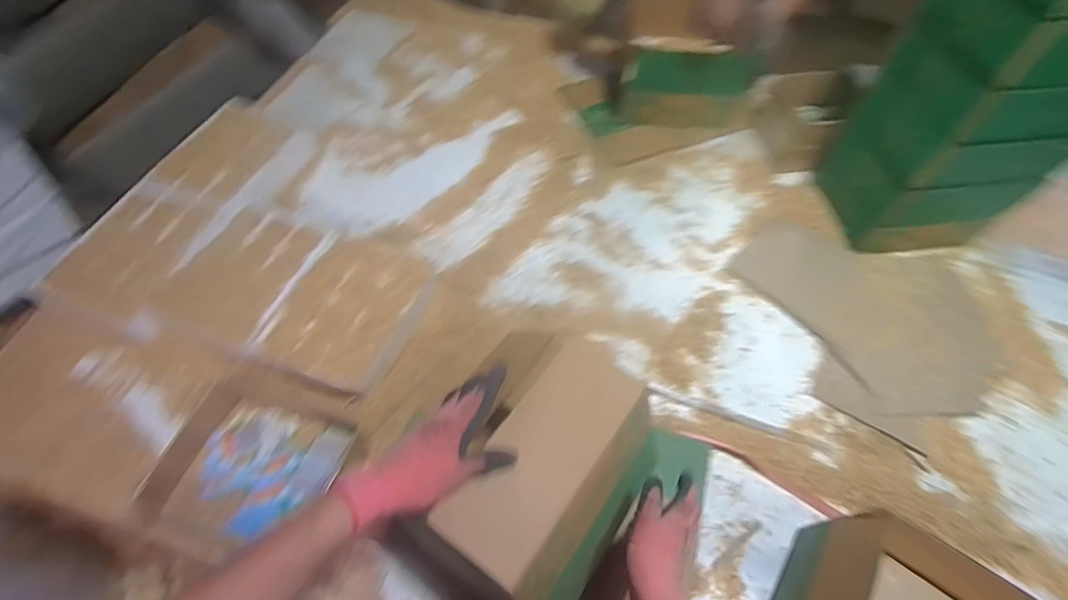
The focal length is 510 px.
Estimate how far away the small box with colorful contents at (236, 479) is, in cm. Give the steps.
Edges: (153, 541), (319, 393)
True size ≈ 29.4 cm
Size in pixels = √((319 − 153)² + (541 − 393)²) = 222 px
Depth = focal length × true size / size in pixels = 510 × 29.4 / 222 = 67.5 cm
